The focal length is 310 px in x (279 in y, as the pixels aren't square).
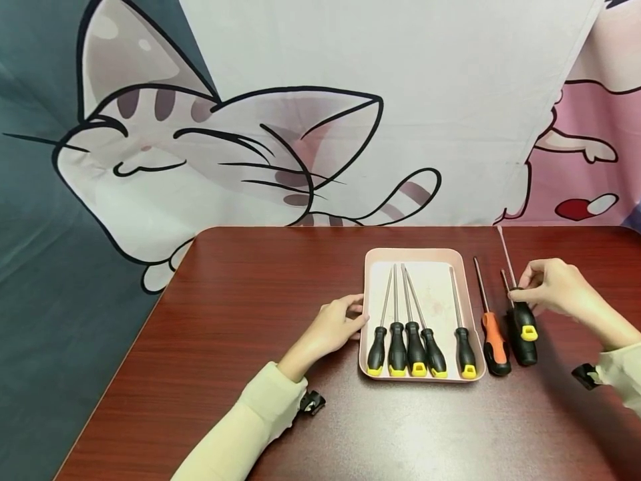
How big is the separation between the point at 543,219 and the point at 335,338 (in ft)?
1.794

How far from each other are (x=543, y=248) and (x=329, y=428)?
0.554 m

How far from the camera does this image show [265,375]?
408 mm

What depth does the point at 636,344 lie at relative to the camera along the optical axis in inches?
11.06

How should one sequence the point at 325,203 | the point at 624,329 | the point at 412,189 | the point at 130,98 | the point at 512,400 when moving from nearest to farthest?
the point at 624,329, the point at 512,400, the point at 130,98, the point at 412,189, the point at 325,203

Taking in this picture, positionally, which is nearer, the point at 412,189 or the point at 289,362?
the point at 289,362

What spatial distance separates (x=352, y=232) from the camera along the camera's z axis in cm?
73.0

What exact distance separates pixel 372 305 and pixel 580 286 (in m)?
0.321

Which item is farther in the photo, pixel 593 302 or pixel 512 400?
pixel 512 400

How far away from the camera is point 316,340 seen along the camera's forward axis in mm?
434

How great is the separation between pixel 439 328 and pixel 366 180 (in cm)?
33.1

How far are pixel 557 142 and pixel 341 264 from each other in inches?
18.35

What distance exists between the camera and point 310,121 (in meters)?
0.510

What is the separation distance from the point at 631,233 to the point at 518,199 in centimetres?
27.5

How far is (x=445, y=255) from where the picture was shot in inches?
24.57

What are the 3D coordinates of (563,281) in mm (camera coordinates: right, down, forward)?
(308, 57, 358)

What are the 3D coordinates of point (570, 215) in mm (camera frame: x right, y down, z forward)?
(539, -61, 605)

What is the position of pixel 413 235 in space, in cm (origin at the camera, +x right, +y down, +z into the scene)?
(21.7, -1.4, 70.2)

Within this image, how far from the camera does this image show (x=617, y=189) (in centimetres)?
54.4

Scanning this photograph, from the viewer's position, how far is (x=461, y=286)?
1.760 feet

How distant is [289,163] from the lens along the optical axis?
59.3 centimetres

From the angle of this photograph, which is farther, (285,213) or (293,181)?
(285,213)

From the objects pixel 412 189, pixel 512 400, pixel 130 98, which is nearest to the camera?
pixel 512 400
